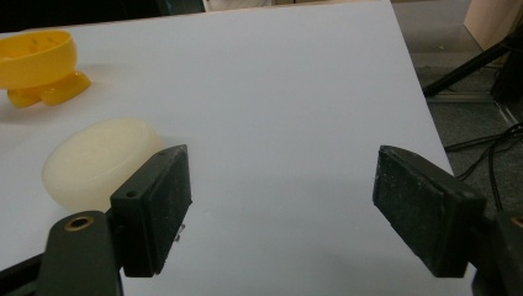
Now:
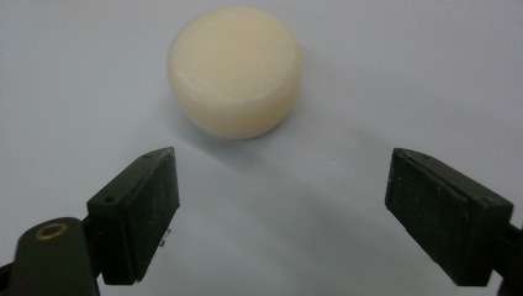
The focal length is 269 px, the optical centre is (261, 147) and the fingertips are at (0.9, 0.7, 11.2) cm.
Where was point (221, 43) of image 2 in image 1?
[87, 145]
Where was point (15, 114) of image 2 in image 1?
out of view
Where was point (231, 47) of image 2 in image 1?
[94, 145]
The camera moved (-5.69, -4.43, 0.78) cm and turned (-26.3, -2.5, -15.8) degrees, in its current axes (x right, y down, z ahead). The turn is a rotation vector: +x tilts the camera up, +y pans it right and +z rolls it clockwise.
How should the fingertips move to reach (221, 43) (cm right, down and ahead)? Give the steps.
In image 1: (87, 145)
Lens distortion: small
Without the rotation = (87, 145) rotated by (26.3, 2.5, 15.8) degrees = (103, -41)
Parallax in x = 103 − 221 = -118 px
Pixels from centre = 103 − 261 = -158 px
Depth = (focal length × move right − pixels from centre × move ahead) / parallax = (269 × (-5.69) − (-158) × 0.78) / (-118) = (-1530.61 − (-123.24)) / (-118) = -1407.37 / (-118) = 11.9 cm
Right of the camera = (x − centre x) × depth / focal length = (221 − 261) × 11.9 / 269 = -1.8 cm
Down from the camera = (y − centre y) × depth / focal length = (43 − 147) × 11.9 / 269 = -4.6 cm
Offset = (right, down, depth) − fingertips = (-1.8, -4.6, 11.9) − (0.9, 0.7, 11.2) = (-2.7, -5.3, 0.7) cm
Is that point where the fingertips would close? no
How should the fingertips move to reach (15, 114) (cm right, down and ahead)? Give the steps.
In image 1: out of view, so can't triangulate
Depth by eye ≈ 15.7 cm
Right of the camera ≈ -14.5 cm
Down from the camera ≈ -2.0 cm
Offset = (right, down, depth) − fingertips = (-14.5, -2.0, 15.7) − (0.9, 0.7, 11.2) = (-15.4, -2.7, 4.5) cm
Is that point where the fingertips would close? no
